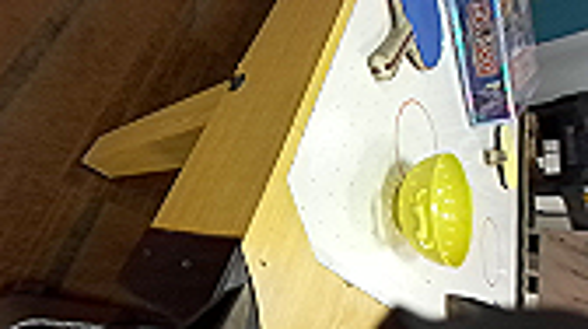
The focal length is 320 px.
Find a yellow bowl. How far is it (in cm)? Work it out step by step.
Pixel: (428, 183)
Edge pixels: (434, 155), (434, 260)
Span in pixels = 260 - 155 = 105 px
Real span ≈ 10.1 cm
Distance = focal length * real span / span in pixels = 320 * 10.1 / 105 = 30.8 cm
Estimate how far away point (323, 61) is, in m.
0.257
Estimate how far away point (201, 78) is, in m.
1.084
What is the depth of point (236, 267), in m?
0.184
